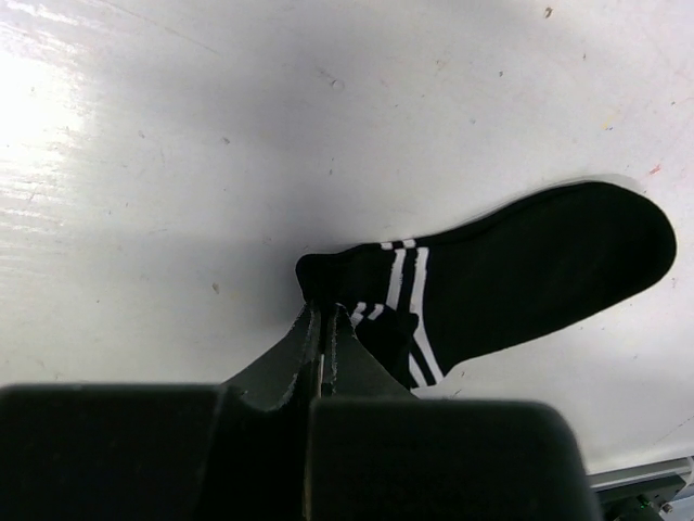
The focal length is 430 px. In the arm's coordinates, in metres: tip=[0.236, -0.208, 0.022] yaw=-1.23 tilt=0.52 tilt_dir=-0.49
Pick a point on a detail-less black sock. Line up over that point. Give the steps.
Detail-less black sock: pixel (473, 290)
Where the gripper would land: (316, 293)
Offset right in the picture ≈ 0.071 m
Offset up in the picture ≈ -0.015 m
Picture right, in the arm's axes = (cos(yaw), sin(yaw)) = (cos(-1.23), sin(-1.23)) = (0.334, -0.942)
Picture up, in the arm's axes = (-sin(yaw), cos(yaw)) = (0.942, 0.334)
Move = offset right * picture right + offset up * picture up = 0.071 * (0.334, -0.942) + (-0.015) * (0.942, 0.334) = (0.010, -0.072) m
Goal = tip + move = (0.236, -0.208) + (0.010, -0.072) = (0.246, -0.280) m
Length of the move = sqrt(0.010^2 + (-0.072)^2) = 0.073 m
Lined up before moving (within 0.02 m)? 0.073 >= 0.02, so no
